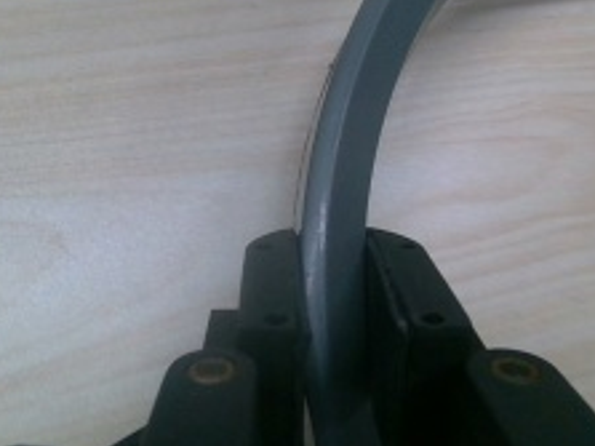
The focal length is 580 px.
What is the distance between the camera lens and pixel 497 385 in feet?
0.224

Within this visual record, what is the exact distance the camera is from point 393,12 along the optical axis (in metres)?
0.102

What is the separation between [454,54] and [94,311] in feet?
0.393

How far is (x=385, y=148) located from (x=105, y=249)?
0.253 ft

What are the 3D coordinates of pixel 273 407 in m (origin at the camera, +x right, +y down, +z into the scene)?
(-0.003, 0.025, 0.078)

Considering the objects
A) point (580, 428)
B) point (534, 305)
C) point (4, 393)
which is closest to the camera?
point (580, 428)

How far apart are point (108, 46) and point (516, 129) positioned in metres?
0.113

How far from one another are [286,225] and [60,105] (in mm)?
65

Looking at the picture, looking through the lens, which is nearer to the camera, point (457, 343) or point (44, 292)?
point (457, 343)

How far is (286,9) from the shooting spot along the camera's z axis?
162 millimetres

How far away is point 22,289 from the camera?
13.3 centimetres

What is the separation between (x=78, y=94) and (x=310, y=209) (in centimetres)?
8.2

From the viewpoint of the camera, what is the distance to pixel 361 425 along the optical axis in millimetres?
90

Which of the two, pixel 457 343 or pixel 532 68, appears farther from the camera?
pixel 532 68

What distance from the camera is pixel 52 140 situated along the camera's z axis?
14.2cm

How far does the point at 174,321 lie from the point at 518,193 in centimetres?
9.8

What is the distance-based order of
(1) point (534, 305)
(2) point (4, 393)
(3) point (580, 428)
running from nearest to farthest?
1. (3) point (580, 428)
2. (2) point (4, 393)
3. (1) point (534, 305)

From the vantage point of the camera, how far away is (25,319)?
131mm

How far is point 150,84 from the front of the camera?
0.150 m

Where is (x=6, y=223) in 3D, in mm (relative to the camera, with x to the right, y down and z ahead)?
(-70, 0, 136)

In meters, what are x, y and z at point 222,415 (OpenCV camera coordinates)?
(-0.008, 0.021, 0.063)

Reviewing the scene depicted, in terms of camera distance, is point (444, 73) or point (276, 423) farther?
point (444, 73)

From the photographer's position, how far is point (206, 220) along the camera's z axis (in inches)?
5.67
